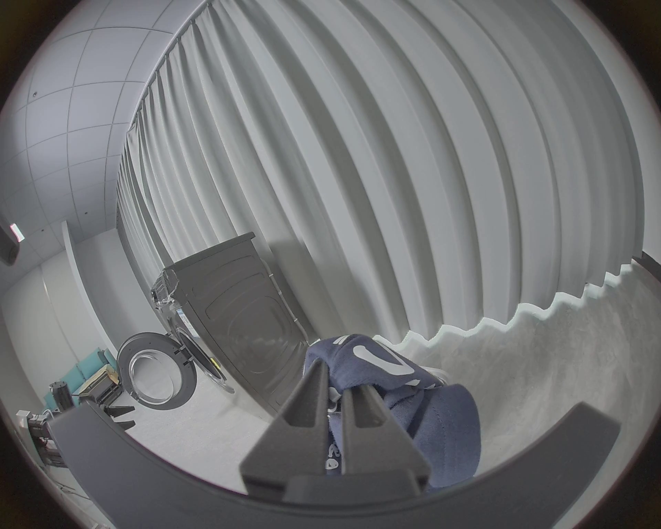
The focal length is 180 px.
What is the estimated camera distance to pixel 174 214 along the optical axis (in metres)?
1.213

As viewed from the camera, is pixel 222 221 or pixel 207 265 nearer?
pixel 207 265

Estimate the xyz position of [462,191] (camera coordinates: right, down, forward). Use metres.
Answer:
(0.498, -0.275, 0.559)

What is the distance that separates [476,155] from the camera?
47.0 cm

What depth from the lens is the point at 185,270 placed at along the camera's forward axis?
1.560 feet

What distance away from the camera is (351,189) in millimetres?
693

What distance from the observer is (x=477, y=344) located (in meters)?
0.662

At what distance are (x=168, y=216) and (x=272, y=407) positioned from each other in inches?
68.00

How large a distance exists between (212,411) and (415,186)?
5.690 ft

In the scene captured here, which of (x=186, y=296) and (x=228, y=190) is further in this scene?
(x=228, y=190)

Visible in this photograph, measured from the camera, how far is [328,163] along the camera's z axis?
644 mm

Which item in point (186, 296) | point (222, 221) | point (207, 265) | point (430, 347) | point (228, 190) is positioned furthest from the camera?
point (222, 221)

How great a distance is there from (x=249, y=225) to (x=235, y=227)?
11.4cm

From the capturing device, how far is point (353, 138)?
1.999 ft

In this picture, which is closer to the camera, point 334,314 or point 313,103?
point 313,103

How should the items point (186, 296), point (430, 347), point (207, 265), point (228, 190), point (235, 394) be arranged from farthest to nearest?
point (228, 190) → point (430, 347) → point (235, 394) → point (207, 265) → point (186, 296)

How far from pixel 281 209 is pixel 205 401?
1478 mm

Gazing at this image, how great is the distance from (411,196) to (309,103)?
567 millimetres

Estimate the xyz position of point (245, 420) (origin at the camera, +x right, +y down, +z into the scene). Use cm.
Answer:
(-48.1, 88.1, 74.0)

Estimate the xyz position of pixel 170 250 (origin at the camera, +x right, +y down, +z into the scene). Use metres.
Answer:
(-1.608, -0.130, 1.419)

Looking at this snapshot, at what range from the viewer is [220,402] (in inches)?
36.11

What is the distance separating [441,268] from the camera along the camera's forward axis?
715 mm

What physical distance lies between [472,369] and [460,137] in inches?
36.53
